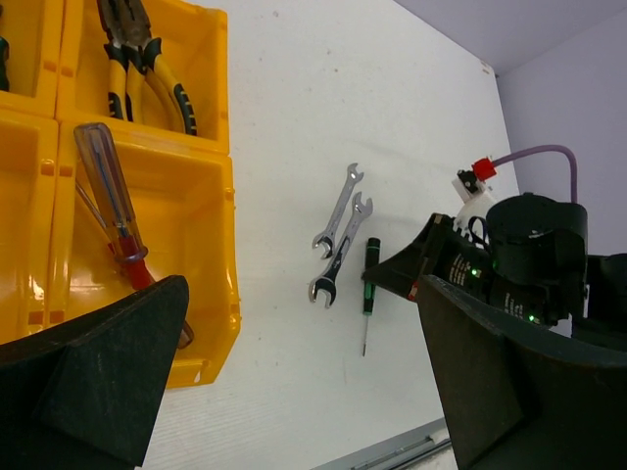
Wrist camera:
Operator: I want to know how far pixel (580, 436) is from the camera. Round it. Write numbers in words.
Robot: six centimetres
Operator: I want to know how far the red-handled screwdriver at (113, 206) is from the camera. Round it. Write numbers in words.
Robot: twenty-five centimetres
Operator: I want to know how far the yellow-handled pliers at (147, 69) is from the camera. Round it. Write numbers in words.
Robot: thirty-one centimetres
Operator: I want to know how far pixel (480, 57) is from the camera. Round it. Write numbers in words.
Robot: eighty-six centimetres
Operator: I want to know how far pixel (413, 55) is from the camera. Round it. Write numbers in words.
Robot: sixty-eight centimetres
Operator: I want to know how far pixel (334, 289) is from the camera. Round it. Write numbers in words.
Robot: forty-four centimetres
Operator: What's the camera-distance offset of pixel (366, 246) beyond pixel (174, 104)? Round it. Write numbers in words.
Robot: eighteen centimetres
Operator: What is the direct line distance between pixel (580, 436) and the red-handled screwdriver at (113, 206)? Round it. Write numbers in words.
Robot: twenty-six centimetres
